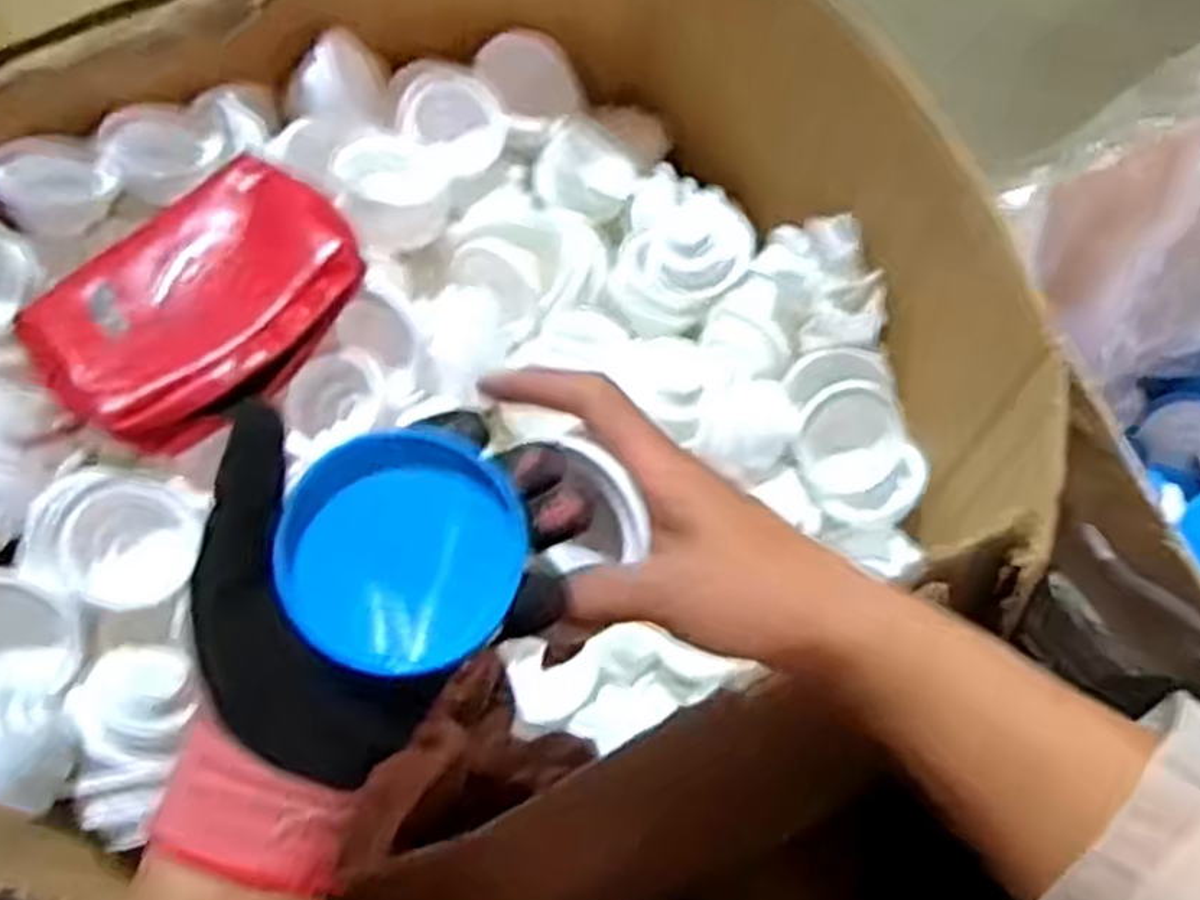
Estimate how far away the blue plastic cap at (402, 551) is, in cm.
36.6
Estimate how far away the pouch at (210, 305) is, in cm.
62.8
